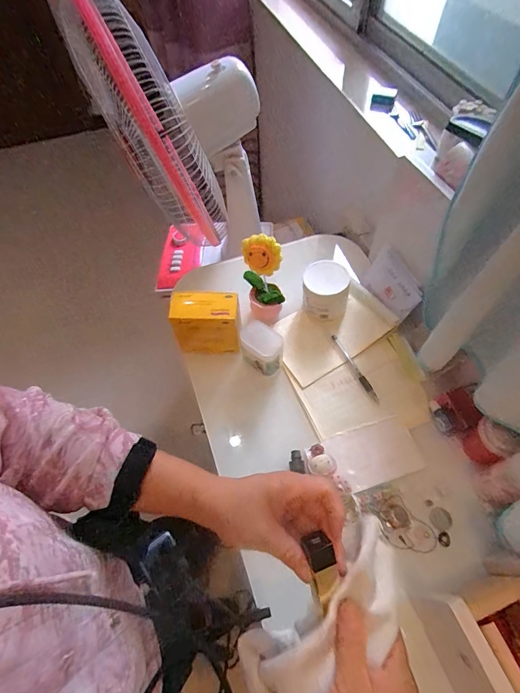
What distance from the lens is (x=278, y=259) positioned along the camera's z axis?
56.4 cm

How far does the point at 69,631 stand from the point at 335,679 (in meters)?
0.20

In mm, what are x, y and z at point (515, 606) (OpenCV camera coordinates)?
(268, 273, 378)

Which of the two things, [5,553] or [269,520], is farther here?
[269,520]

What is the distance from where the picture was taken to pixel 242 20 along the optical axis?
1307mm

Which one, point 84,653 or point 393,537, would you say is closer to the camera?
point 84,653

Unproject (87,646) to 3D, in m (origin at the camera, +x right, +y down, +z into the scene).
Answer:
(-0.125, 0.219, 0.262)

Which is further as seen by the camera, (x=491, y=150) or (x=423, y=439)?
(x=423, y=439)

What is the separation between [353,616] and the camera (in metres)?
0.29

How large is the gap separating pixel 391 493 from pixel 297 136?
46.23 inches

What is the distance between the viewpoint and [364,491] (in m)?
0.49

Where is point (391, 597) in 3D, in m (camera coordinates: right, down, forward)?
(0.108, 0.208, 0.297)

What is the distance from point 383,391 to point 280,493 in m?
0.32

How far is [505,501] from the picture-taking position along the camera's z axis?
43.8cm

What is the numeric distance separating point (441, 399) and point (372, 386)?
0.10 m

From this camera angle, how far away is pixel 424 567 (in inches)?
17.58

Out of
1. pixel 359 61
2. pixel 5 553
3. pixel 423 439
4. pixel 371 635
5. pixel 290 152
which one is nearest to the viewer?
pixel 5 553

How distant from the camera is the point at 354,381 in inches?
22.81

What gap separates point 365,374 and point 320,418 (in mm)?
106

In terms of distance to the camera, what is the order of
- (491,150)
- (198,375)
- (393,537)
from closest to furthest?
(491,150), (393,537), (198,375)

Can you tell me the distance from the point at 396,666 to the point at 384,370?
1.269ft

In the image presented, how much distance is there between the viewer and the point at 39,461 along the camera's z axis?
302 millimetres

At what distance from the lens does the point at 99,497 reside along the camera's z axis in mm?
321
